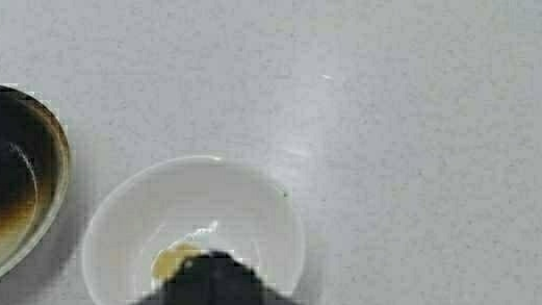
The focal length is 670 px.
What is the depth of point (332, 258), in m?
0.450
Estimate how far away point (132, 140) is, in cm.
51.4
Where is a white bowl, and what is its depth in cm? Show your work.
Position in the image: (205, 202)
Endpoints: (84, 241), (300, 219)
Apparent size = sqrt((300 - 84)^2 + (241 - 219)^2) = 217 px
Physical size: about 14.0 cm
Distance from the camera = focal length * physical size / apparent size = 670 * 14.0 / 217 = 43.2 cm
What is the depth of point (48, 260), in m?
0.469
